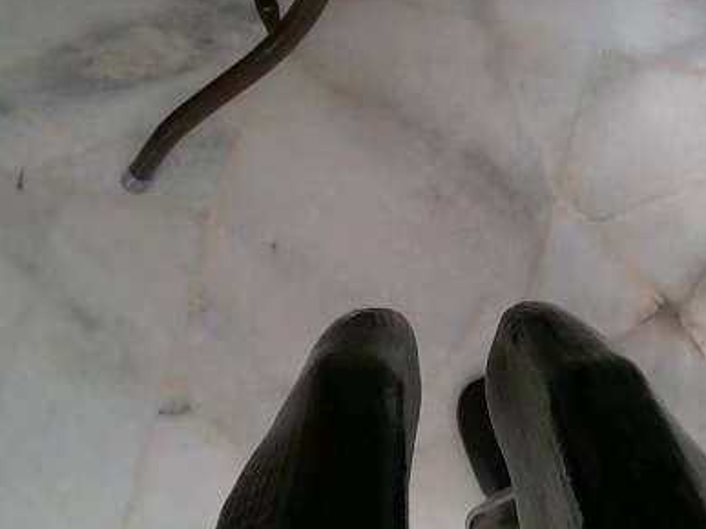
**Question:** The spot at pixel column 504, row 26 — depth? Tell me briefly.
**Answer:** 70.1cm or so.

**Question:** Depth estimate for the spot at pixel column 212, row 68, please. Tell me briefly.
**Answer:** Close to 75.3cm.

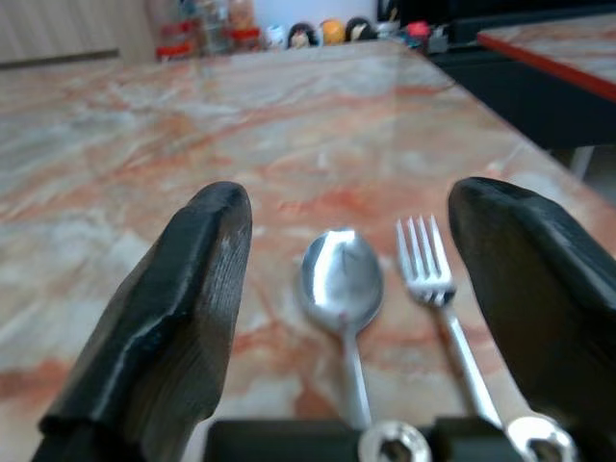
**Question:** The spot at pixel column 241, row 217 — depth? Tell me briefly.
**Answer:** 8.7cm or so.

**Question:** Depth estimate for the spot at pixel column 317, row 269, please. Tell me briefly.
**Answer:** Close to 19.3cm.

